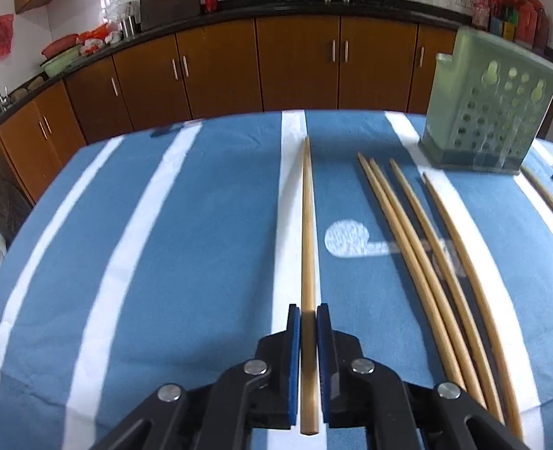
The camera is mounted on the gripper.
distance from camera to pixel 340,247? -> 0.183 metres.
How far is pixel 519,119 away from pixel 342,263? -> 0.236 metres.
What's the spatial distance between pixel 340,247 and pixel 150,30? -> 1.734 metres.
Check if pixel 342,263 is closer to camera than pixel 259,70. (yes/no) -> Yes.
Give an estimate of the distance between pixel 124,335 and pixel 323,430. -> 0.130 metres.
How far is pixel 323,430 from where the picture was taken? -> 0.104 metres.
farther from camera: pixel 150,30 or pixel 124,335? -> Pixel 150,30.
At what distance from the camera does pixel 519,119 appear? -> 0.183 metres.
